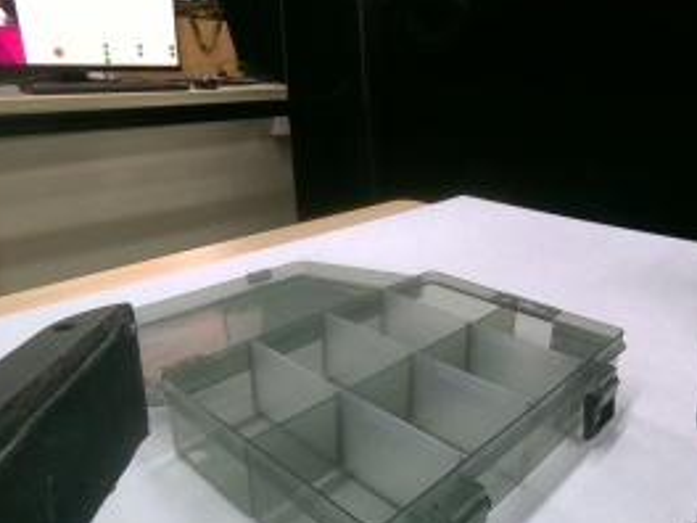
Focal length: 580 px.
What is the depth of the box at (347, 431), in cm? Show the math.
True span ~ 17.2 cm
Edges: (171, 419), (555, 447)
Span in the image = sqrt((555 - 171)**2 + (447 - 419)**2) = 385 px
Depth = focal length * true span / span in the image = 580 * 17.2 / 385 = 25.9 cm
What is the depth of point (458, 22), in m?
1.203
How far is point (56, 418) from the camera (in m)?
0.066
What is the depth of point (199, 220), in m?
1.741
